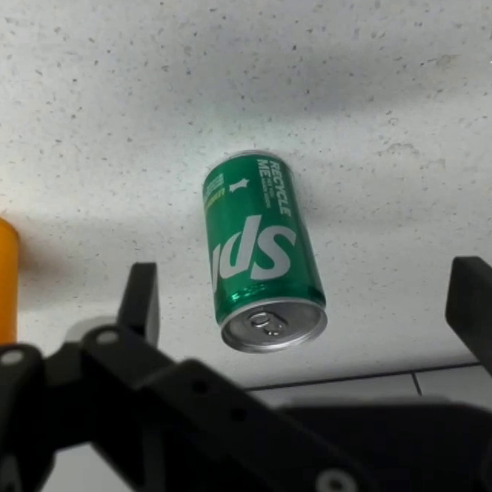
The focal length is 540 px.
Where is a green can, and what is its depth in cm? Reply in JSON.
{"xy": [267, 283], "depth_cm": 25.9}
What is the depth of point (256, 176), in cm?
30.2
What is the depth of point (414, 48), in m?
0.273
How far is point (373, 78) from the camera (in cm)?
28.5
